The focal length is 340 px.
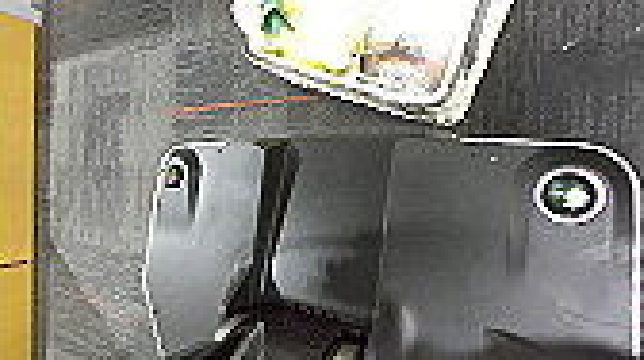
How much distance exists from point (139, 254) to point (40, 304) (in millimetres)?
645

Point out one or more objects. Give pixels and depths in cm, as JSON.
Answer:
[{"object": "basket", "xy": [385, 47], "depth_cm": 59.4}, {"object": "floor", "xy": [116, 101], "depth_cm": 107.5}]

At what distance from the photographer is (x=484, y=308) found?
33.6cm

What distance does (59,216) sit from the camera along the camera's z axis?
123.4 cm

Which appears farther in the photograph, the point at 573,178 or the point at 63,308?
the point at 63,308

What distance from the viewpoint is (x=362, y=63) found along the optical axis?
62.6 cm

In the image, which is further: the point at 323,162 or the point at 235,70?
the point at 235,70

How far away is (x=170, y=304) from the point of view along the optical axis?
0.543 m

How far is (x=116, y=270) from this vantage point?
1075mm

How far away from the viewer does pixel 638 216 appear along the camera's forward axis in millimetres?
289

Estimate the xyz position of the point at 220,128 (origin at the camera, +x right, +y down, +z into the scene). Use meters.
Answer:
(-0.242, -0.144, 0.878)

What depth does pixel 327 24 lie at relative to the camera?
0.549 meters

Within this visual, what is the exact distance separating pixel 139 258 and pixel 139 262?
1.2 centimetres

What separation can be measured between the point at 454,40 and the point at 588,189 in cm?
32.5

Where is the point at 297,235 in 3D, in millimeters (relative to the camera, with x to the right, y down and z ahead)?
(-23, 77, 488)

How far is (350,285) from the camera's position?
436 millimetres

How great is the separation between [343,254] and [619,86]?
49.7 cm

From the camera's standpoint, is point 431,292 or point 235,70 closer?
point 431,292
